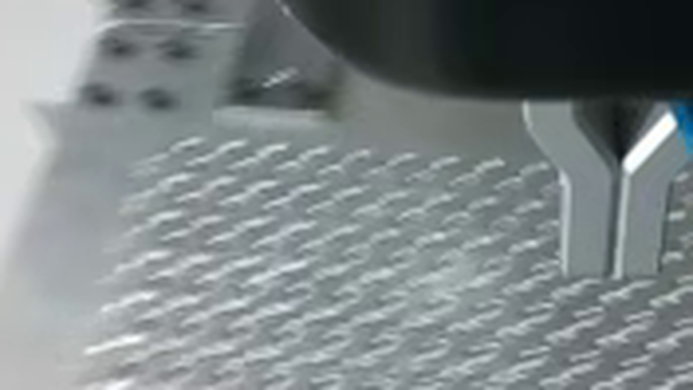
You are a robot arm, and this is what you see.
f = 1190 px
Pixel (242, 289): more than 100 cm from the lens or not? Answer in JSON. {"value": false}
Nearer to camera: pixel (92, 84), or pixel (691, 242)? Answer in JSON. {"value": "pixel (691, 242)"}
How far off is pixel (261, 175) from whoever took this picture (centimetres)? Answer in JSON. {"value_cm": 54.4}
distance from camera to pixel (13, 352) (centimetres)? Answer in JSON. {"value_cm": 51.9}
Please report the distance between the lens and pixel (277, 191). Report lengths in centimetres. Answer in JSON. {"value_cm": 53.7}
